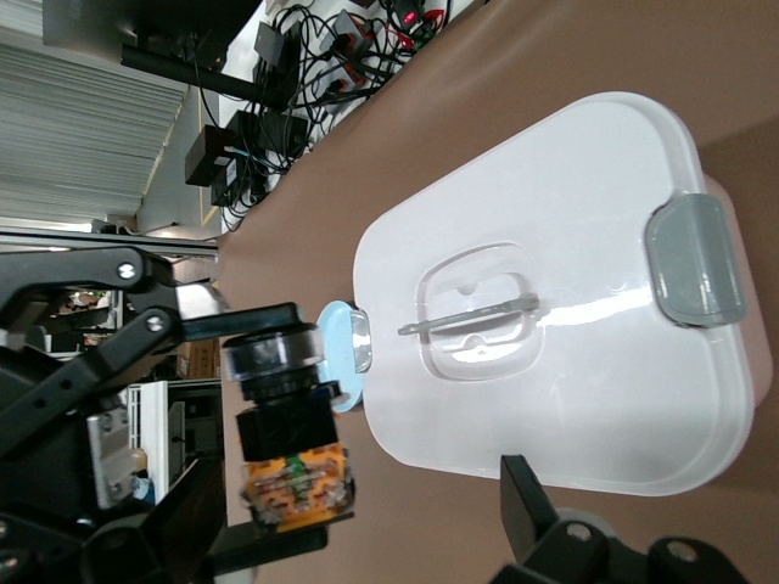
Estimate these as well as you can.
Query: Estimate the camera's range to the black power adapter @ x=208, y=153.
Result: ~1185 mm.
